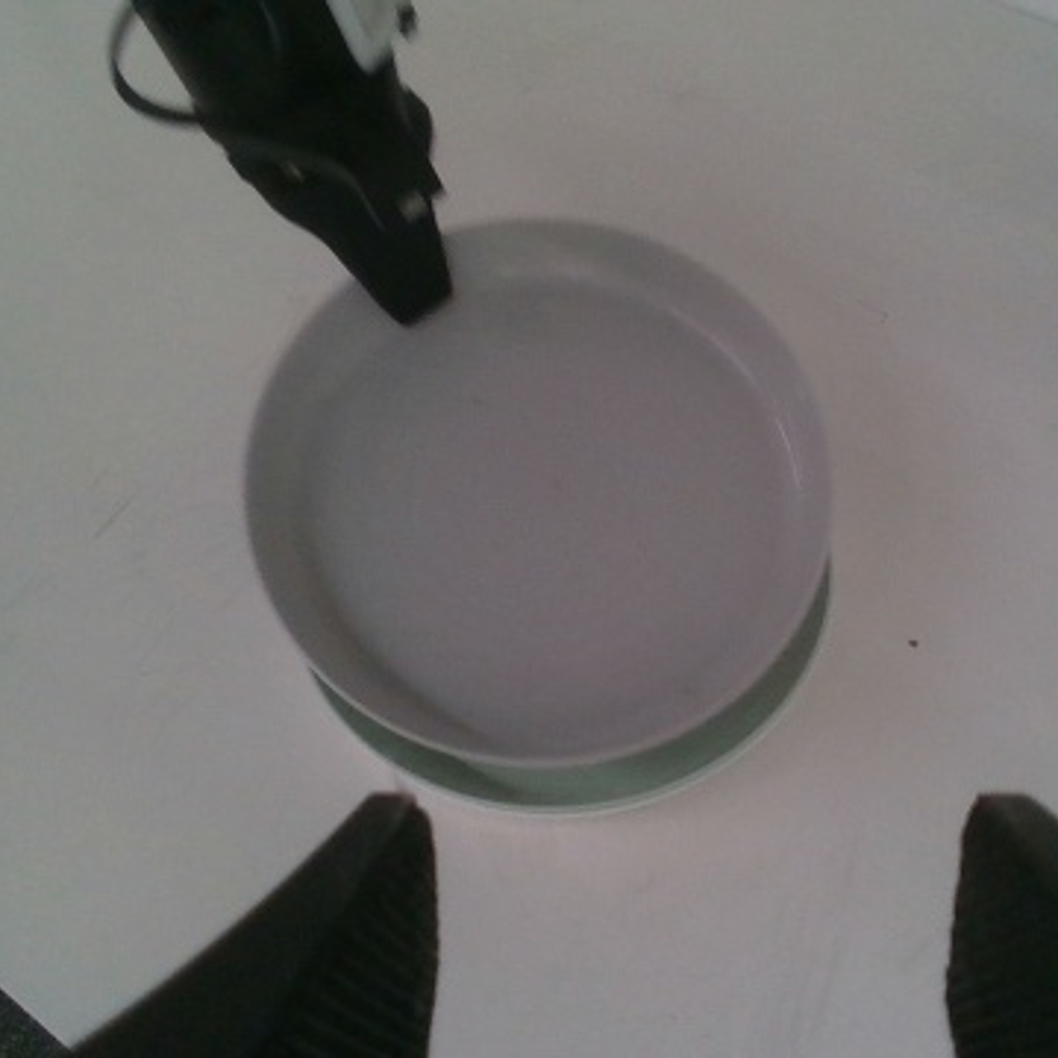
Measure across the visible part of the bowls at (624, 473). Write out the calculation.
True span ≈ 19.5 cm
Opposite edges: (300, 651), (803, 375)
Span in pixels = √((803 − 300)² + (651 − 375)²) = 574 px
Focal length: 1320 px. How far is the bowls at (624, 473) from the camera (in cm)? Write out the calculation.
Depth = focal length × true span / span in pixels = 1320 × 19.5 / 574 = 44.8 cm
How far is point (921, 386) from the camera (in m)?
0.51
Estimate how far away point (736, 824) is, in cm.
41.8
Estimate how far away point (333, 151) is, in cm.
36.4
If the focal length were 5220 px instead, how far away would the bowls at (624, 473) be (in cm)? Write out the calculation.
Depth = focal length × true span / span in pixels = 5220 × 19.5 / 574 = 177.3 cm
